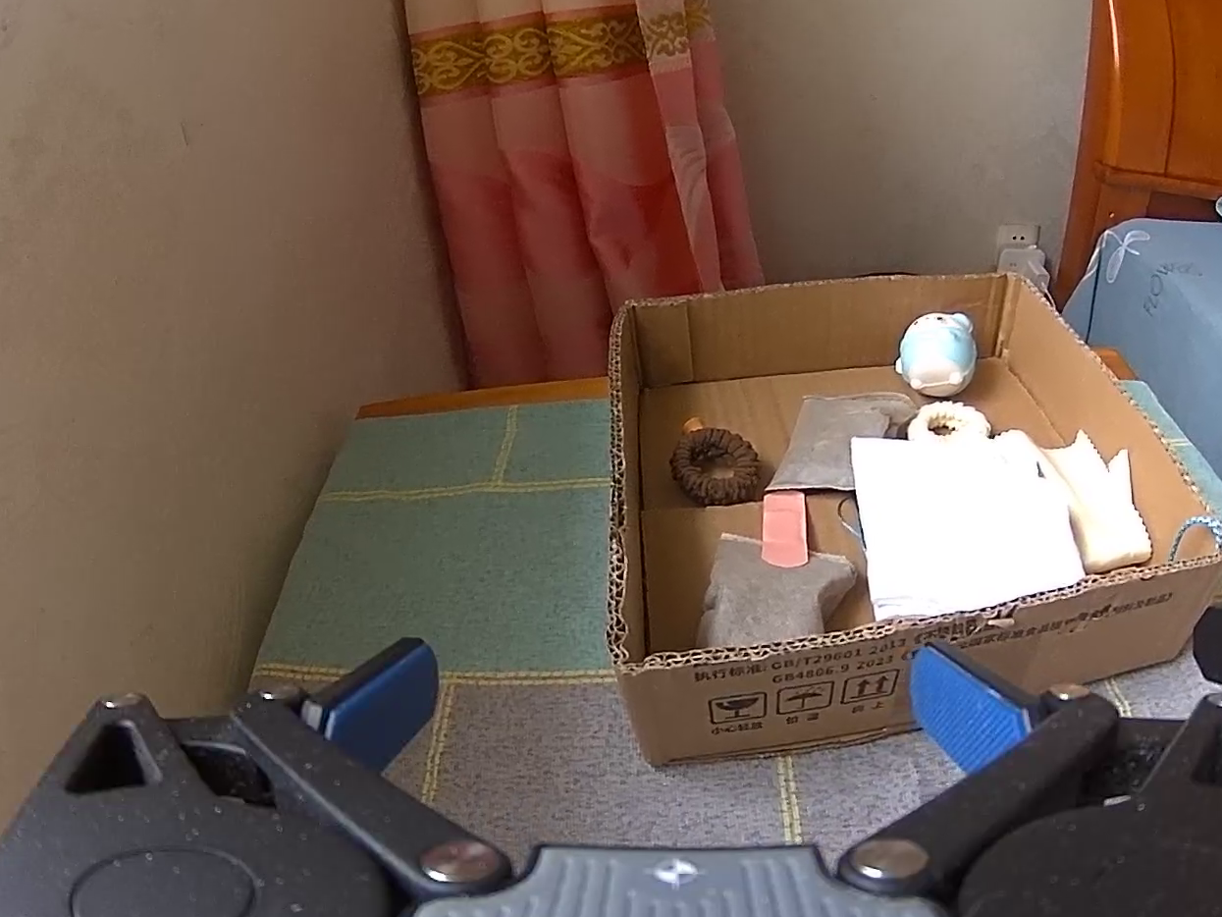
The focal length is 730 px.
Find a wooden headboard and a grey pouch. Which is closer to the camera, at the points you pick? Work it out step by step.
Wooden headboard: pixel (1209, 73), depth ≈ 78.4 cm
Grey pouch: pixel (757, 600), depth ≈ 29.6 cm
Compare the depths: 29.6 < 78.4
Closer: grey pouch
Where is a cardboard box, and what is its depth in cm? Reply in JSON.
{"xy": [734, 360], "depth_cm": 45.0}
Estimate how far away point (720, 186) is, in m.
0.853
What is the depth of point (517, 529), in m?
0.393
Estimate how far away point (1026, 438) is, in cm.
35.9
